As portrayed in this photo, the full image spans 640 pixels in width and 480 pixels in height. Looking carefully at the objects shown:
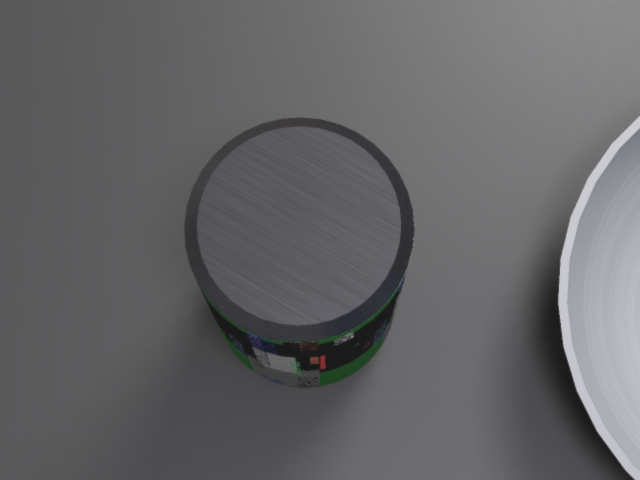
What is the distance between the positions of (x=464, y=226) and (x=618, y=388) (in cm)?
8.3

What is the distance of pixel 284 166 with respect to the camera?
39.1 cm

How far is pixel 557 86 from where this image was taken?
20.65 inches

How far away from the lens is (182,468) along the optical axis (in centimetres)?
49.3

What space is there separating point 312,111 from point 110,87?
0.257ft

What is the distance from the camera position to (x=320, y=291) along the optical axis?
383mm

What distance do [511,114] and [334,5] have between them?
0.265 feet

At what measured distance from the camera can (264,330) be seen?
0.38 meters

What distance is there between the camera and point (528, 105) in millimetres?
523

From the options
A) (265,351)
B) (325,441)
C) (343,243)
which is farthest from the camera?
(325,441)

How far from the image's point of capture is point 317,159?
15.43 inches

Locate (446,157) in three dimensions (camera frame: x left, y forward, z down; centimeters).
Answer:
(-4.8, 51.8, -3.1)

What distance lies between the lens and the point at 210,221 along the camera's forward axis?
388mm

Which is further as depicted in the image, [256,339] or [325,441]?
[325,441]

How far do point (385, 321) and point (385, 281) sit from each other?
50 millimetres

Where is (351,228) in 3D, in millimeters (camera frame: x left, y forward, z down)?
(-9, 387, -3)

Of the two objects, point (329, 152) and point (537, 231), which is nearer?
point (329, 152)
